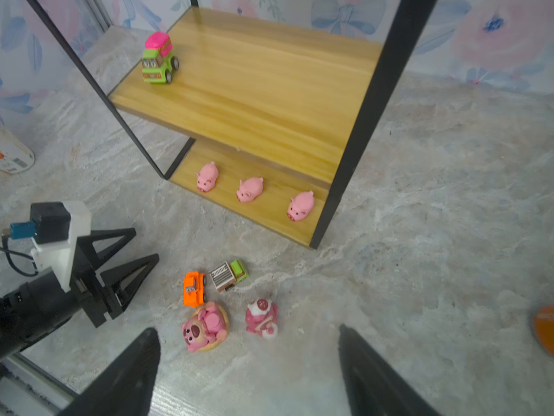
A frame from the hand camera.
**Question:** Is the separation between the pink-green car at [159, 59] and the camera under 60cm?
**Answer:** Yes

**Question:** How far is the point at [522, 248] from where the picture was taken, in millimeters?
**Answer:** ~380mm

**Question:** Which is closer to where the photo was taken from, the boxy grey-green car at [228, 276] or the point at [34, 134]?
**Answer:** The boxy grey-green car at [228, 276]

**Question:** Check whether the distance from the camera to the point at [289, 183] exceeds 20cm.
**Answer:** Yes

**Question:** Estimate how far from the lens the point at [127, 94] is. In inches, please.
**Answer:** ~10.3in

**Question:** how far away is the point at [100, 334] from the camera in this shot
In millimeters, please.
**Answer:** ~311mm

